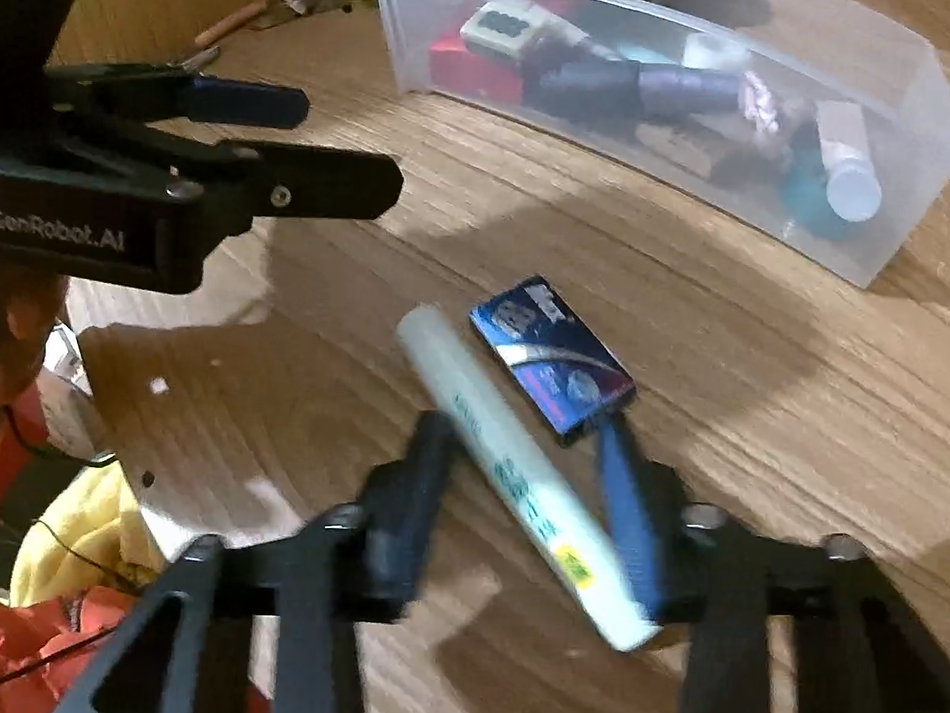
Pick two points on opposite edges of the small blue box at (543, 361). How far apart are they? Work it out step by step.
Real size: about 2.7 cm
Opposite edges: (517, 382), (587, 327)
Size in pixels = sqrt((587 - 517)^2 + (382 - 327)^2) = 89 px
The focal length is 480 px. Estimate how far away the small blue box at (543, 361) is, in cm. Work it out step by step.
Distance from the camera = focal length * real size / size in pixels = 480 * 2.7 / 89 = 14.6 cm
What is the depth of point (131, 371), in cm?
14.2
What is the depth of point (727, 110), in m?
0.144
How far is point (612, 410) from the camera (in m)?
0.131
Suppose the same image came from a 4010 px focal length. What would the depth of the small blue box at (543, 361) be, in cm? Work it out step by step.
Distance from the camera = focal length * real size / size in pixels = 4010 * 2.7 / 89 = 121.7 cm
